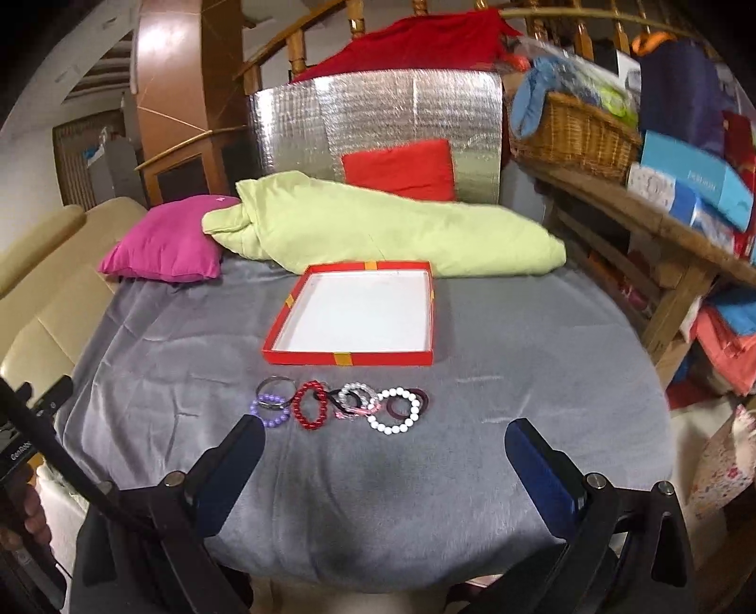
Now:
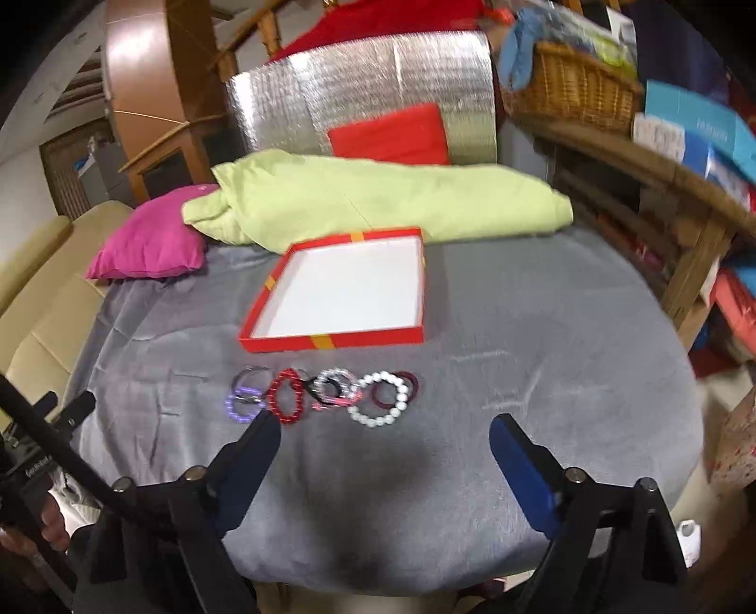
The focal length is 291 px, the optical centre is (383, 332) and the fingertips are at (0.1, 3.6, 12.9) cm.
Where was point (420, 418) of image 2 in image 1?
[430, 428]
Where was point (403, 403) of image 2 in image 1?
[415, 414]
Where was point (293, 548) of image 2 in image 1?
[310, 541]
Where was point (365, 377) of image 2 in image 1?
[382, 392]
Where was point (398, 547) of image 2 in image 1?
[407, 538]
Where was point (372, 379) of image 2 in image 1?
[388, 394]
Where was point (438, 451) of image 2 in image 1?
[445, 456]
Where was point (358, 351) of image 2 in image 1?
[374, 369]
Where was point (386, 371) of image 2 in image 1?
[401, 388]
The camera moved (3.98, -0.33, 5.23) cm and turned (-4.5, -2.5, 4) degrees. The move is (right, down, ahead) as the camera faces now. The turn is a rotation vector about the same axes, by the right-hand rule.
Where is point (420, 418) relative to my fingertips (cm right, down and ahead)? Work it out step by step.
Match in image 1: (430, 428)
Lens distortion: small
Without the rotation = (430, 428) rotated by (4.5, 2.5, -4) degrees = (448, 400)
Parallax in x = 448 - 420 = 28 px
Pixels from centre = 448 - 383 = 65 px
Depth = (focal length * move right - pixels from centre * move ahead) / parallax = (291 * 3.98 - 65 * 5.23) / 28 = (1158.18 - 339.95) / 28 = 818.23 / 28 = 29.2 cm
Right of the camera: about 3.9 cm
Down from the camera: about 9.0 cm
Offset = (right, down, depth) - fingertips = (3.9, 9.0, 29.2) - (0.1, 3.6, 12.9) = (3.8, 5.4, 16.3) cm
Would the fingertips close on that exact spot? no
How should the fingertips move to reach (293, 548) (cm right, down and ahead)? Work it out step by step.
Match in image 1: (310, 541)
Lens distortion: too large to triangulate
Depth: about 21.5 cm
Right of the camera: about -8.7 cm
Down from the camera: about 21.0 cm
Offset = (right, down, depth) - fingertips = (-8.7, 21.0, 21.5) - (0.1, 3.6, 12.9) = (-8.8, 17.4, 8.6) cm
Would the fingertips close on that exact spot? no
